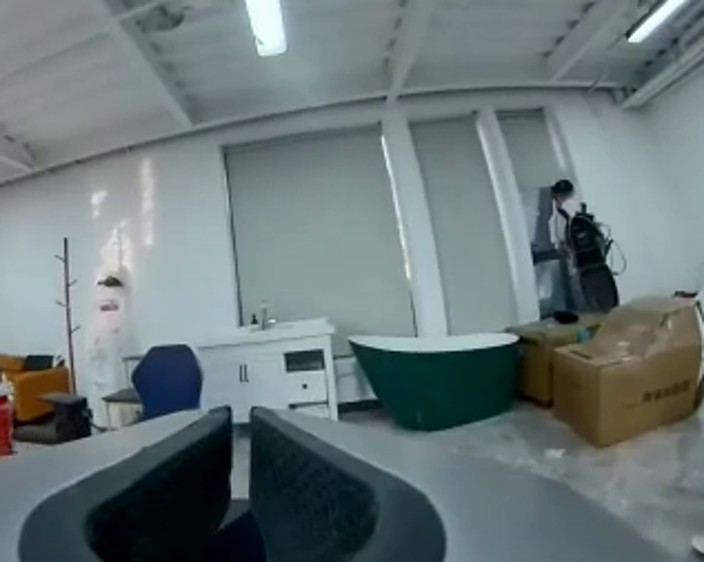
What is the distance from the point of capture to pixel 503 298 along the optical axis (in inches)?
129.38

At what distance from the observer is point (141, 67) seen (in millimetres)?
1753

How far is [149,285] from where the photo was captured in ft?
9.035

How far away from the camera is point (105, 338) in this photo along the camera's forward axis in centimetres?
241.0

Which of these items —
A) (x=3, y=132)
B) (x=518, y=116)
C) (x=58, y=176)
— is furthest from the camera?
(x=518, y=116)

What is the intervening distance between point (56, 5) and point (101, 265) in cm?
238.4

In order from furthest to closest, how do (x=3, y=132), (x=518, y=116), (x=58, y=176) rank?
(x=518, y=116), (x=58, y=176), (x=3, y=132)

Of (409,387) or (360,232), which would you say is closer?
(409,387)

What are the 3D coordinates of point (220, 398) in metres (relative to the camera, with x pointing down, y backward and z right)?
(0.906, -2.323, -0.930)

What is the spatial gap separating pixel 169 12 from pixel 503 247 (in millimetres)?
3311

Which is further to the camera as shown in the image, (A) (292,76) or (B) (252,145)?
(B) (252,145)

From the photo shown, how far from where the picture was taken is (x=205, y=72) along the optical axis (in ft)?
7.420

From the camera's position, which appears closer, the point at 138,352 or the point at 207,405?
the point at 207,405

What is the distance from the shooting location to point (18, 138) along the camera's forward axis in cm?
209.3

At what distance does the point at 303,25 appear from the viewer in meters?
2.084

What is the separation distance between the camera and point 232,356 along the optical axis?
2.347 m

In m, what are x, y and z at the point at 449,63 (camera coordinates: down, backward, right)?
(-2.027, -2.969, 1.055)

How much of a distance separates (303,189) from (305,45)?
1.303m

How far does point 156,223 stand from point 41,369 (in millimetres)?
1938

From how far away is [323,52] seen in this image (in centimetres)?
244.9

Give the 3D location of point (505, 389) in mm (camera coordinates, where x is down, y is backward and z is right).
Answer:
(796, -2528, 1156)

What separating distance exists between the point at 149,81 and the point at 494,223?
130.20 inches

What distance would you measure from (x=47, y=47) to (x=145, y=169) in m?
1.570
